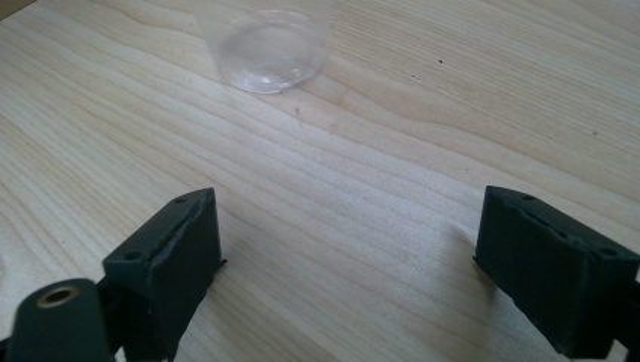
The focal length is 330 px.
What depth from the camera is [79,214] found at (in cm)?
10.9

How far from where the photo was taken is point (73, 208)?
110mm

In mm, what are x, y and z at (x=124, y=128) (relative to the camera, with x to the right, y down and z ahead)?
(-75, -20, 126)

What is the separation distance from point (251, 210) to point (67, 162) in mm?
72

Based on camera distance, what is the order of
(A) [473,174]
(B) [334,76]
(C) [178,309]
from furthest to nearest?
(B) [334,76] → (A) [473,174] → (C) [178,309]

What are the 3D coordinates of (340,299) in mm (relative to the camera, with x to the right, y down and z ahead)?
(6, 35, 95)

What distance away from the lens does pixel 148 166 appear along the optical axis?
4.63 inches

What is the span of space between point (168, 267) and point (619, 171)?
14.7 cm

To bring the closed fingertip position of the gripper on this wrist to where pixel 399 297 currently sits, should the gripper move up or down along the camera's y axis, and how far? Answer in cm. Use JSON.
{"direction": "down", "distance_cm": 2.8}

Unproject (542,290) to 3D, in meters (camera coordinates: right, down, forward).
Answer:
(0.045, 0.022, 0.066)

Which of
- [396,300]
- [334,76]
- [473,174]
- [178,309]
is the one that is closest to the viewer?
[178,309]

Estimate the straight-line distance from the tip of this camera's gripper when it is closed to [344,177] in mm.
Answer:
8

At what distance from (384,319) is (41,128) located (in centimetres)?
14.3

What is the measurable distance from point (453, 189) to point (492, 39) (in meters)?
0.084

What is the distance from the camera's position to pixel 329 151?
0.395 feet

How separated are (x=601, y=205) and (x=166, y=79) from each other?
17.0cm

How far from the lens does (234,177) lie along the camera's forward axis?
11.5 cm

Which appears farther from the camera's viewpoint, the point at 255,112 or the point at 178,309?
the point at 255,112

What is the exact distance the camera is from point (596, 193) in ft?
0.365

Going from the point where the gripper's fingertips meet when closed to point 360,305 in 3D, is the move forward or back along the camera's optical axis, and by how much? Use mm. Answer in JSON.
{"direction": "back", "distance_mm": 18}

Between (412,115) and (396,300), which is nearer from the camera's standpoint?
(396,300)

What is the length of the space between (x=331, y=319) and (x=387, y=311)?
0.016 meters

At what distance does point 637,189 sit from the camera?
0.112 m

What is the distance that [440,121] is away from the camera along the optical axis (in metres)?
0.127

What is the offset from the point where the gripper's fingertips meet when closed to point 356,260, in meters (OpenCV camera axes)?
(0.003, 0.018, -0.011)

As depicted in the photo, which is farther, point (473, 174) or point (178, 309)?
point (473, 174)

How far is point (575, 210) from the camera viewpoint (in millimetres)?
109
